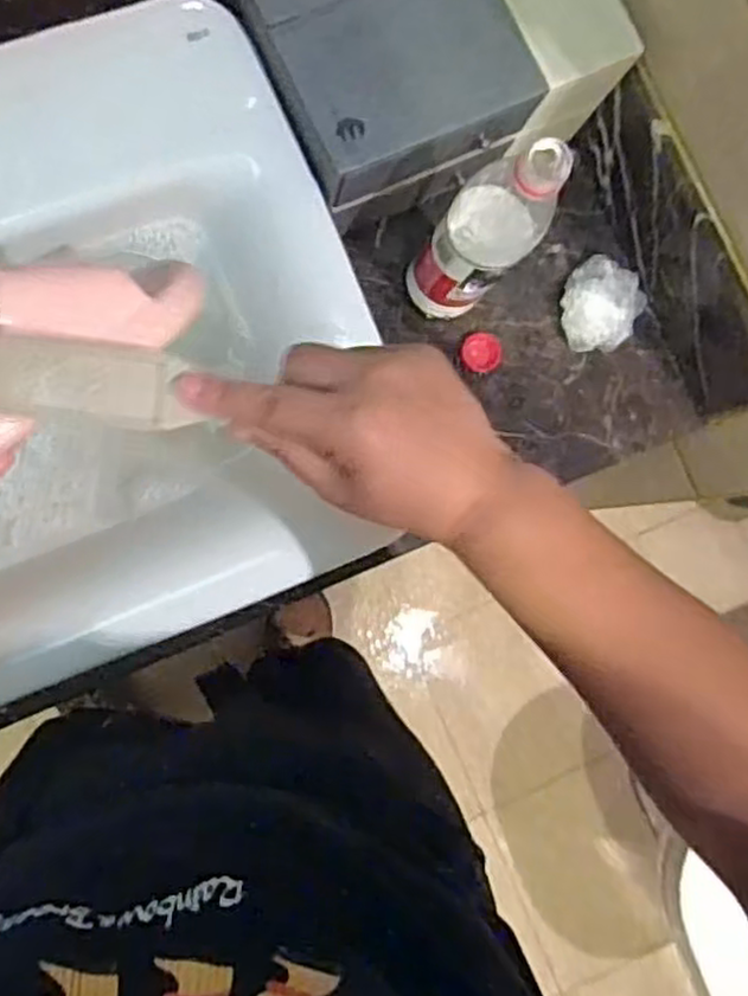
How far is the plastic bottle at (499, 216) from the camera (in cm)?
59.6
